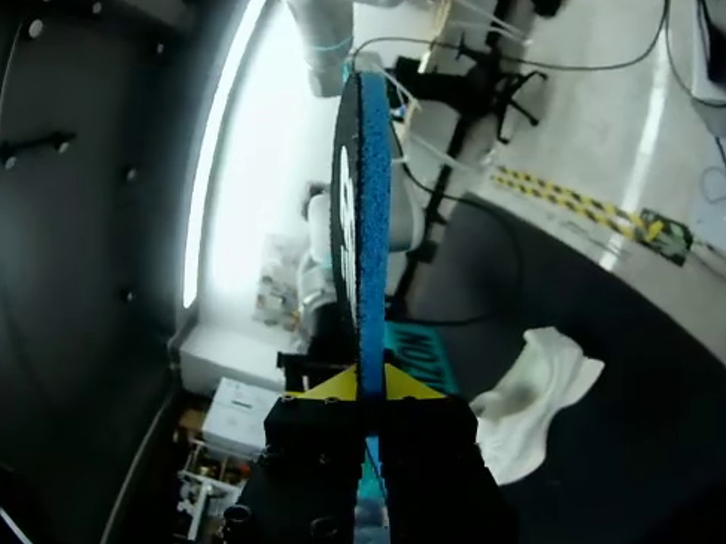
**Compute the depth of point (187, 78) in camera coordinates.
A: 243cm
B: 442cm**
A

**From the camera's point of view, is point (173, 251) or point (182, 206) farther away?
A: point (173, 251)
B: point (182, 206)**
A

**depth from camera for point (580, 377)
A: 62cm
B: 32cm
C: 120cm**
B

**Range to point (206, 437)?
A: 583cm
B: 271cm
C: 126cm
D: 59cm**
B

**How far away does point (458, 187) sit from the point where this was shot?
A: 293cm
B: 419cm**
A

